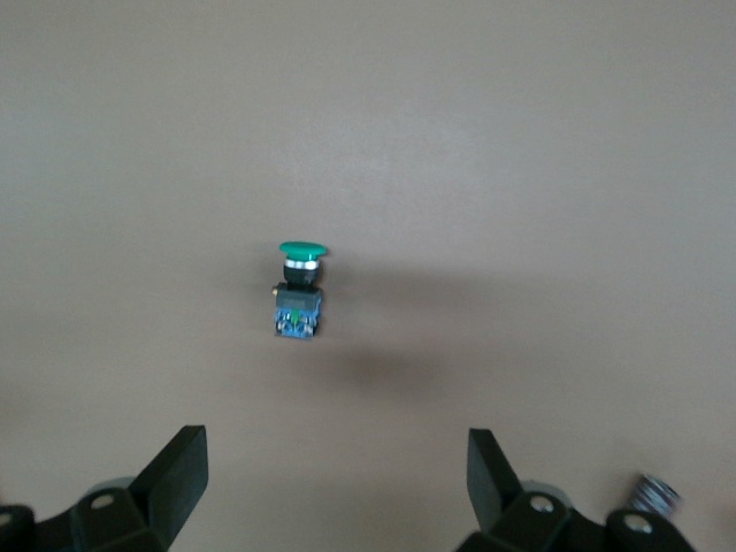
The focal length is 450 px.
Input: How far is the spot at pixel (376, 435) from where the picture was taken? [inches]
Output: Approximately 16.0 in.
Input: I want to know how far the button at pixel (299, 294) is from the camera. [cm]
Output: Maybe 36.6 cm.
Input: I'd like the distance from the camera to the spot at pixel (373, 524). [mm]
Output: Its depth is about 420 mm.
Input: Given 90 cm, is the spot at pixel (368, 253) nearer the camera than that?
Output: yep
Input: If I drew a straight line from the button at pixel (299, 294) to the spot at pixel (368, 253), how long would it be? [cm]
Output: About 6.9 cm, straight-line.
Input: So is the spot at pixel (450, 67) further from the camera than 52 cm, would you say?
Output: nope
